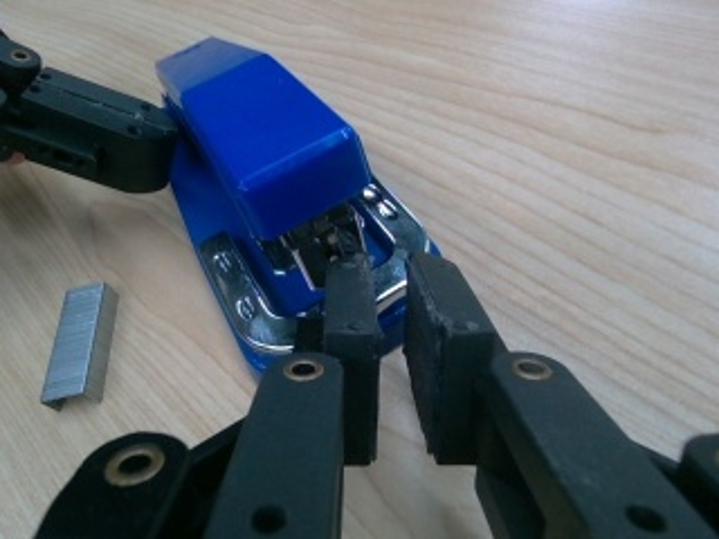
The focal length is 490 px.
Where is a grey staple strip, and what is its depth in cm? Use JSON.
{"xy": [82, 344], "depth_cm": 13.4}
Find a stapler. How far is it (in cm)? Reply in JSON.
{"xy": [268, 144], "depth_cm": 8.6}
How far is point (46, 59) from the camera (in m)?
0.261
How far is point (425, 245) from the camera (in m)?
0.106
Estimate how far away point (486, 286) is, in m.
0.130
